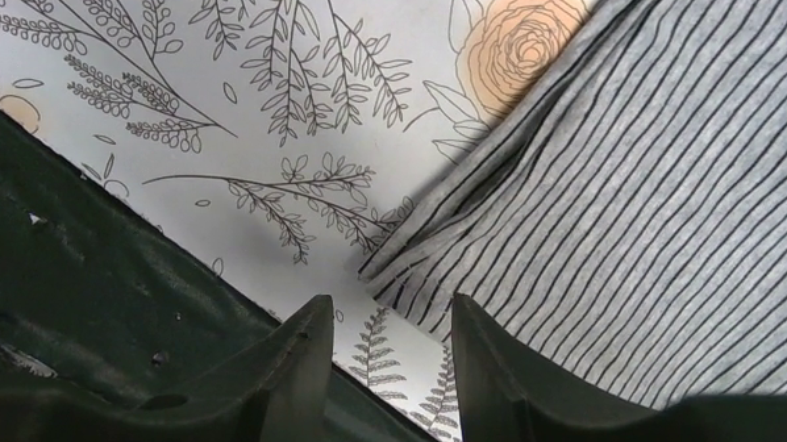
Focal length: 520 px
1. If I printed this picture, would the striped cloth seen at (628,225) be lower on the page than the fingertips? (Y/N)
N.
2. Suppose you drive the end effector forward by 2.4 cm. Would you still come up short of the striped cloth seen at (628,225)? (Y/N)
Y
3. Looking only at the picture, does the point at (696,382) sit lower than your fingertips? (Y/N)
Y.
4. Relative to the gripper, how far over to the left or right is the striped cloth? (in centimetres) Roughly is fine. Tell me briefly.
8 cm to the right or so.
